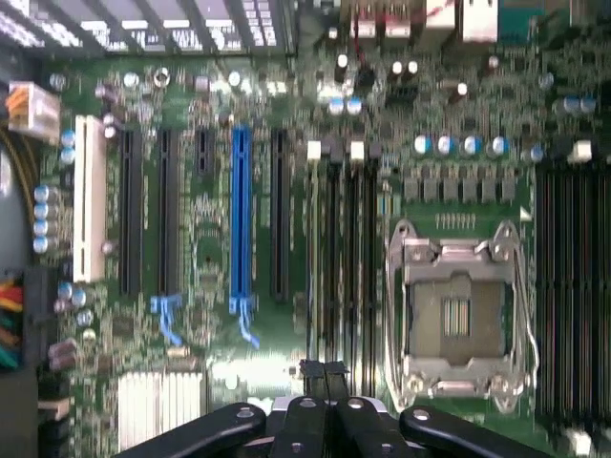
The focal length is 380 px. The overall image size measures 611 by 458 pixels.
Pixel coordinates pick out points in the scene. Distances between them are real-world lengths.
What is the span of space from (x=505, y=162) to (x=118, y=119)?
0.703 ft

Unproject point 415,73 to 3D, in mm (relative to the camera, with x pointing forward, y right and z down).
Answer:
(197, 59, -84)

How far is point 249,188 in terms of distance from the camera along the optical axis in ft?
0.668

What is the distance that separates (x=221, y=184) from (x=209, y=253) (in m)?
0.038

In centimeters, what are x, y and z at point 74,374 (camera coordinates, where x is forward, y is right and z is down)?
(20.7, -12.8, 7.9)

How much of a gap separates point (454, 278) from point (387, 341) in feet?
0.163

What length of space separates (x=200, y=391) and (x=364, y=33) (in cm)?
20.6

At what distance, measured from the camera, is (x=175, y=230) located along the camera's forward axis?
20.7cm

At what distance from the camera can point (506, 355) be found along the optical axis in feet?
0.656

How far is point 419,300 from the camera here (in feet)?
0.661

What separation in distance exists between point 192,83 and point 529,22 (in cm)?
18.5

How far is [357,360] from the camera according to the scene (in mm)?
203

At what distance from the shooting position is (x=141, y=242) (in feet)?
0.677

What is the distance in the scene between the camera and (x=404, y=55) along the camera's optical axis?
8.08 inches

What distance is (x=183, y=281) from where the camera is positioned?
0.678 feet

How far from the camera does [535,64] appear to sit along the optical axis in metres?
0.205

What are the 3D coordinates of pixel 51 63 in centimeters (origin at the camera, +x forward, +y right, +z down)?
(21.0, -14.3, -9.6)
